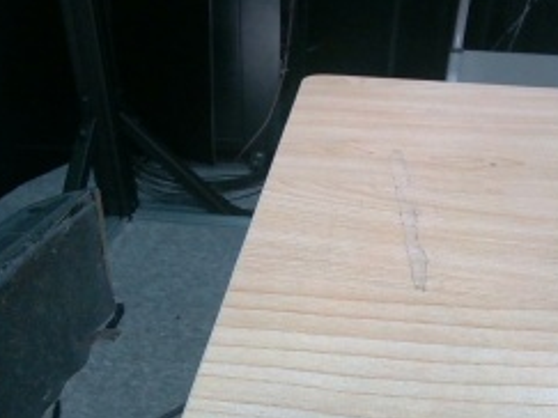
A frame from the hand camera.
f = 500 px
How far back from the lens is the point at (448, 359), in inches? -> approx. 7.4 in
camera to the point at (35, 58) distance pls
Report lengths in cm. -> approx. 137.6 cm
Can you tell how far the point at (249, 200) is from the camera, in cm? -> approx. 151.0 cm
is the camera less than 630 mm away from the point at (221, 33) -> no
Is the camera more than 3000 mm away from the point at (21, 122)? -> no
